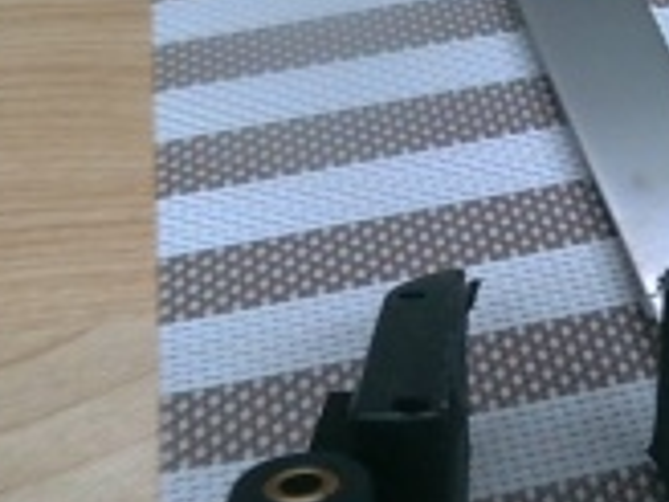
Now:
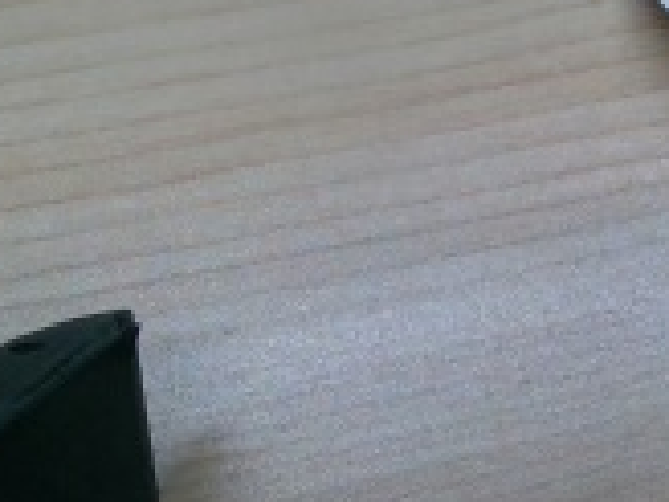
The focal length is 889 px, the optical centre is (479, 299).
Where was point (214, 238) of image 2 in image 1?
out of view
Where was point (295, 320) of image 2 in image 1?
out of view
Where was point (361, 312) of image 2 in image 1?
out of view
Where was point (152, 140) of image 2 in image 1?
out of view
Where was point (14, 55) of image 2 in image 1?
out of view
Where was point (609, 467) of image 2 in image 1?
out of view
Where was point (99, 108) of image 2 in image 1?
out of view
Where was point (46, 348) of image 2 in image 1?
on the gripper
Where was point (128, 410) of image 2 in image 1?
on the gripper
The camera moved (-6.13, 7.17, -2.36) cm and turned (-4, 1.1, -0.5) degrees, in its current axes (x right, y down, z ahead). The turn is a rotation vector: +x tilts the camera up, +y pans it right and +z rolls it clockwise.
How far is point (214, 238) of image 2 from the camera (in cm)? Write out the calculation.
In image 1: out of view, so can't triangulate
Estimated depth ~ 11.4 cm
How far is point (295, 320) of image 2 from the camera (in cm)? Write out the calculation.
In image 1: out of view, so can't triangulate
Estimated depth ~ 10.9 cm
